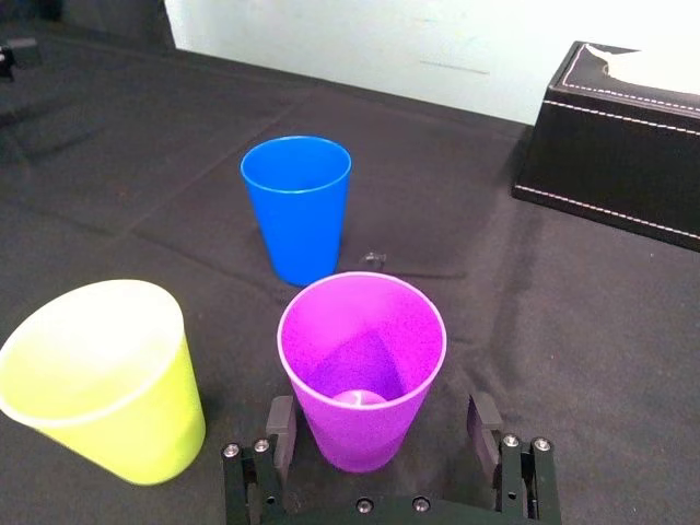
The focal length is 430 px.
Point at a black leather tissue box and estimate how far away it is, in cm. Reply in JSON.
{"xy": [623, 143], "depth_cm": 30.3}
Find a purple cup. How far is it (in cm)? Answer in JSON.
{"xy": [361, 366], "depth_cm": 22.1}
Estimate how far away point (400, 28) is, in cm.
72.8
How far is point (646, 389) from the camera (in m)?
0.240
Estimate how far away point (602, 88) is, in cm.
30.3
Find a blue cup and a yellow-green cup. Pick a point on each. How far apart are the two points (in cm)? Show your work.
Blue cup: at (296, 207), depth: about 23.7 cm
Yellow-green cup: at (104, 377), depth: about 19.9 cm
Difference across the image: about 12.0 cm
Depth difference = 23.7 - 19.9 = 3.8 cm
Straight-line distance = sqrt(difference across the image^2 + depth difference^2) = sqrt(12.0^2 + 3.8^2) = 12.6 cm
